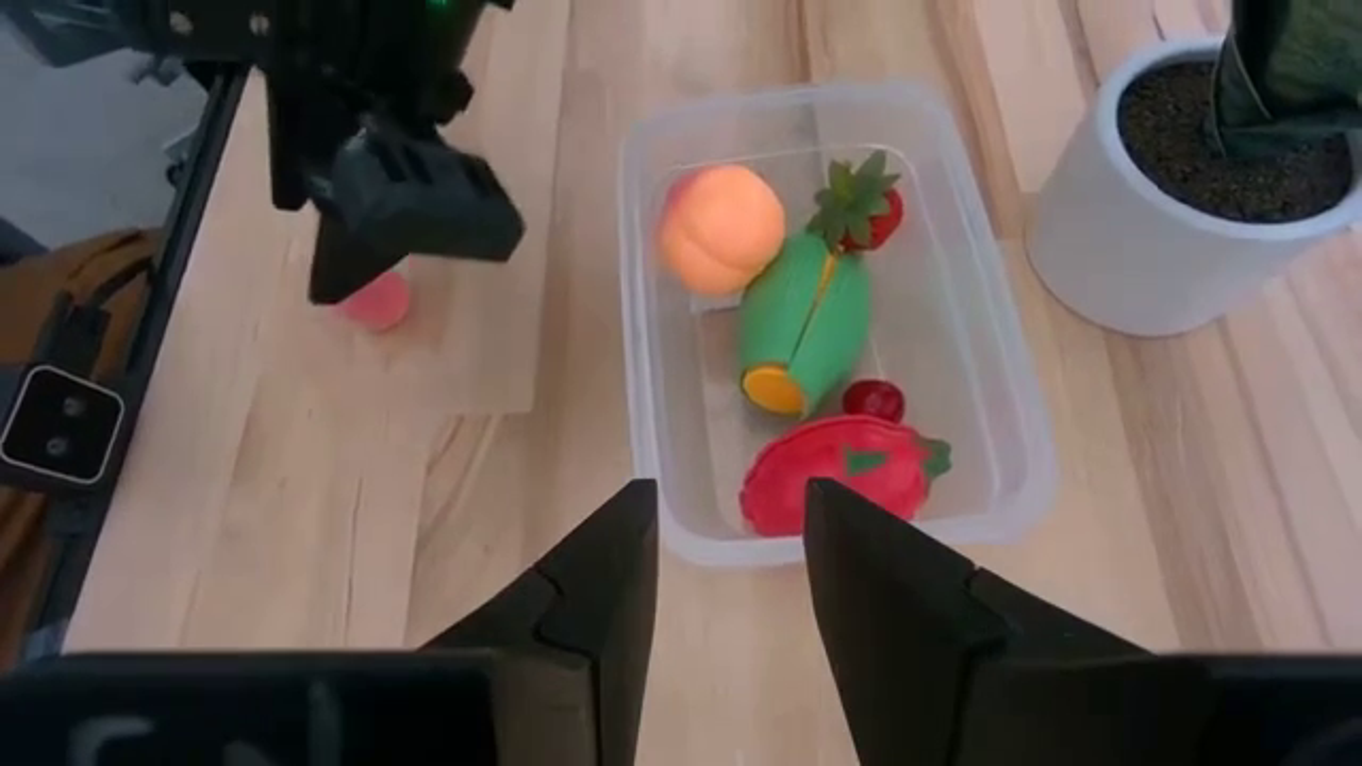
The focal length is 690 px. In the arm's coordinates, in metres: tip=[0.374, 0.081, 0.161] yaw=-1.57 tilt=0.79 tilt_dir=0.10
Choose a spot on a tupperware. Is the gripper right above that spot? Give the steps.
Tupperware: at (969, 379)
Where the gripper would land: (750, 620)
Error right in the image ≈ 0.076 m
Error up in the image ≈ 0.070 m
Image right, in the arm's axes = (cos(yaw), sin(yaw)) = (cos(-1.57), sin(-1.57)) = (0.001, -1.000)
Image up, in the arm's axes = (-sin(yaw), cos(yaw)) = (1.000, 0.001)
Move = error right × image right + error up × image up = 0.076 × (0.001, -1.000) + 0.070 × (1.000, 0.001) = (0.070, -0.076) m
Target = tip + move = (0.374, 0.081) + (0.070, -0.076) = (0.444, 0.005) m
Distance to move = √(0.070² + (-0.076)²) = 0.103 m
Lined up (within 0.02 m)? 0.103 ≥ 0.02, so no
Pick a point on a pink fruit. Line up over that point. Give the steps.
Pink fruit: at (375, 303)
Where the gripper would land: (750, 620)
Error right in the image ≈ -0.166 m
Error up in the image ≈ 0.138 m
Image right, in the arm's axes = (cos(yaw), sin(yaw)) = (cos(-1.57), sin(-1.57)) = (0.001, -1.000)
Image up, in the arm's axes = (-sin(yaw), cos(yaw)) = (1.000, 0.001)
Move = error right × image right + error up × image up = -0.166 × (0.001, -1.000) + 0.138 × (1.000, 0.001) = (0.138, 0.166) m
Target = tip + move = (0.374, 0.081) + (0.138, 0.166) = (0.512, 0.247) m
Distance to move = √(0.138² + 0.166²) = 0.216 m
Lined up already (within 0.02 m)? 0.216 ≥ 0.02, so no
